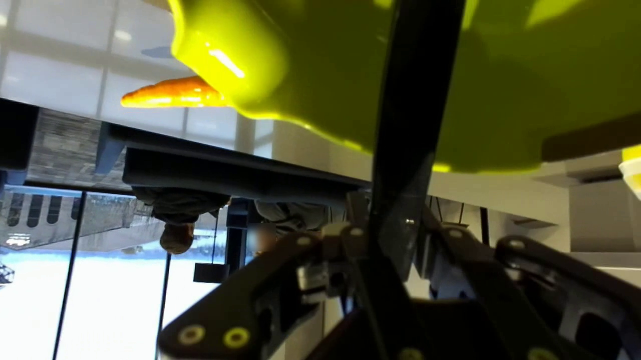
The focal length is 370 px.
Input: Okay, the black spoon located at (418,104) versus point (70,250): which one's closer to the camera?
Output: black spoon located at (418,104)
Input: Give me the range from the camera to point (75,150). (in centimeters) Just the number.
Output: 407.9
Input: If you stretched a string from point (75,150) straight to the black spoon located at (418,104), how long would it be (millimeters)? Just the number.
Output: 4829
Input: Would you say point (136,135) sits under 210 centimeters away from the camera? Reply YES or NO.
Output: YES
